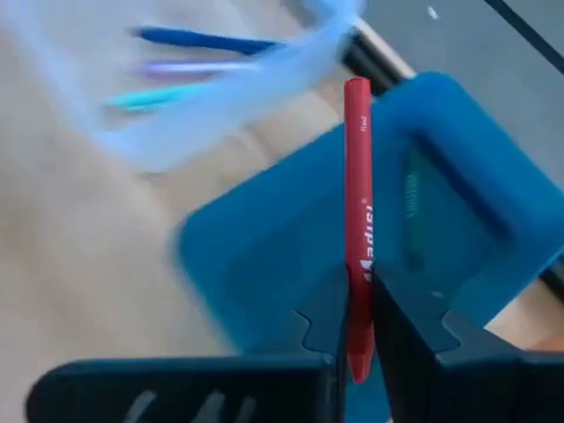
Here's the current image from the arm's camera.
[request] Need depth of the surface at (241,26) from the camera.
1) 12.0 inches
2) 20.4 inches
3) 58.9 inches
4) 34.6 inches
[reply] 1)
[request] How far is the surface at (417,273) from the surface at (159,344)?
1) 12.3 inches
2) 6.5 inches
3) 3.4 inches
[reply] 2)
[request] Depth estimate for the surface at (556,195), please.
1) 30.6 inches
2) 3.8 inches
3) 7.7 inches
4) 15.3 inches
[reply] 3)
[request] Give the depth of the surface at (417,273) relative to the camera.
1) 9.5 inches
2) 6.3 inches
3) 4.2 inches
[reply] 1)
[request] The surface at (507,197) and the surface at (26,174): which of them is farther from the lens?
1) the surface at (507,197)
2) the surface at (26,174)
[reply] 2)
[request] Tell me the distance from the viewpoint to the surface at (159,344).
1) 15.0 inches
2) 9.0 inches
[reply] 2)
[request] Would you say the surface at (295,284) lies more than 5 inches from where the camera is?
1) Yes
2) No
[reply] 1)
[request] Compute the norm of the vector from the surface at (241,26) to the surface at (507,197).
1) 9.2 inches
2) 83.8 inches
3) 40.2 inches
4) 19.2 inches
[reply] 1)
